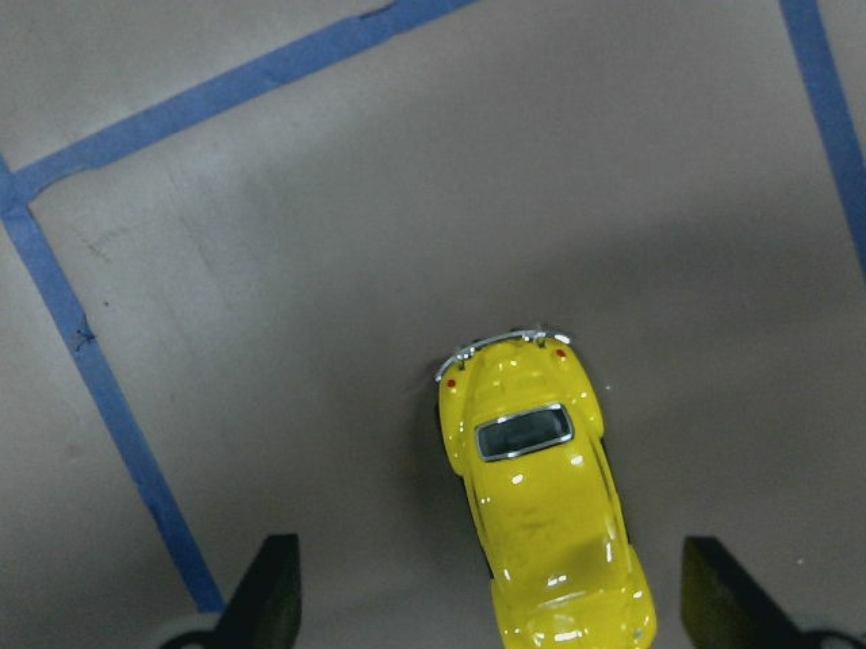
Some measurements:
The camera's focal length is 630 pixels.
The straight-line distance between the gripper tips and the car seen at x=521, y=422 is 3.5 cm.
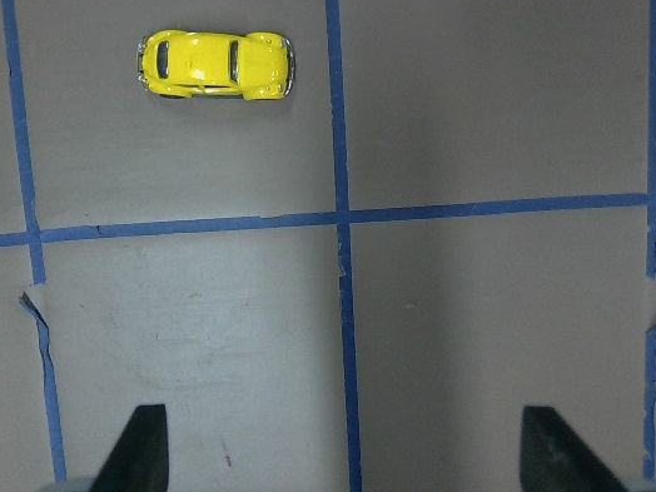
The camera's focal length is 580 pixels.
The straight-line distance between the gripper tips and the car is 31.4 cm.
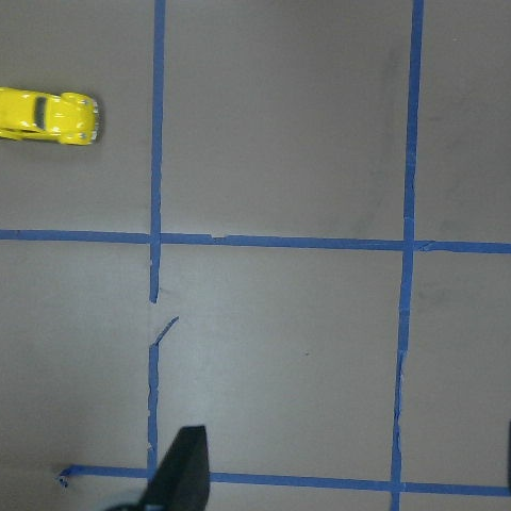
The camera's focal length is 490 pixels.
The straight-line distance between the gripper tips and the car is 44.9 cm.
